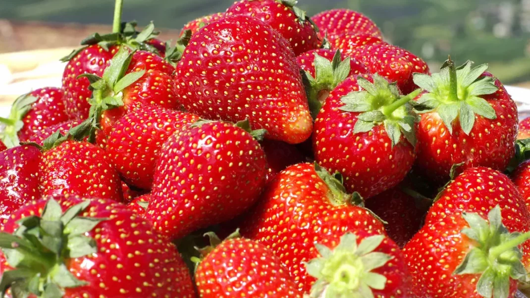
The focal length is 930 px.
[request] What's the actual width across the strawberry at 304,216 (millimeters)? Roughly is fine. Digits only.
[reply] 35
[request] How long would the green calyx at 120,39 be if I held it up to a ruler (millimeters)? Roughly is fine. Digits only.
[reply] 37
[request] Straight-line distance, the green calyx at 120,39 to the strawberry at 304,216 (millimeters)? Roughly is fine. Digits only.
[reply] 116
[request] Looking at the green stem at 452,80, how wide is it (millimeters)? Roughly is fine. Digits only.
[reply] 2
[request] Please identify which of the green calyx at 120,39 and the green stem at 452,80 is nearest the camera.
[reply] green stem
